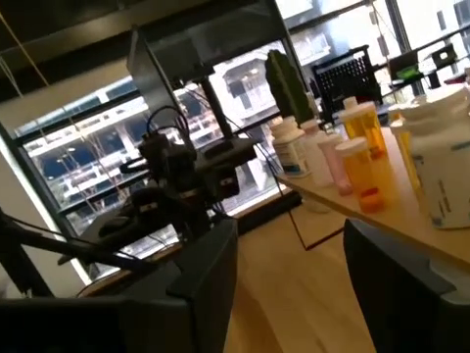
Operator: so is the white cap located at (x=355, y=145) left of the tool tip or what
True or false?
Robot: false
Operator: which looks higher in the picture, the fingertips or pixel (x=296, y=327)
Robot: the fingertips
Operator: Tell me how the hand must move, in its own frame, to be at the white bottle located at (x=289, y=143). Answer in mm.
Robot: 23 millimeters right, 56 millimeters down and 334 millimeters forward
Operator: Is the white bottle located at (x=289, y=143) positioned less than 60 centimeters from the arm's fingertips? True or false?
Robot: true
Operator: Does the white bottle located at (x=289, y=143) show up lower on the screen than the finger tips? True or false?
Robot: false
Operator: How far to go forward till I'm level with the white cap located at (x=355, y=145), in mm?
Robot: 154 millimeters
